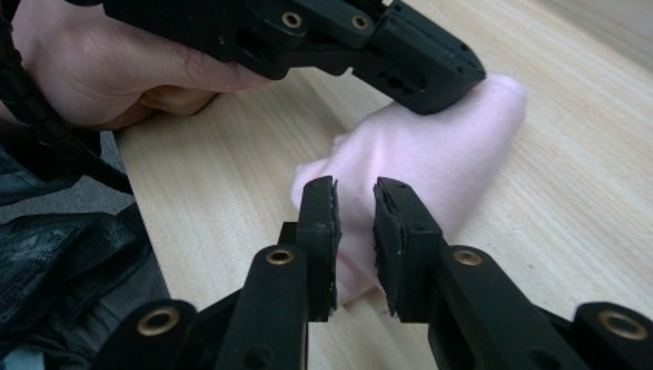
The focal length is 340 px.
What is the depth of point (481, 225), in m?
0.13
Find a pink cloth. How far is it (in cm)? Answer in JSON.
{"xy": [441, 150], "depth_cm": 11.5}
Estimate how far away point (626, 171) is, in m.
0.13
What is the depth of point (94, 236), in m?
0.18
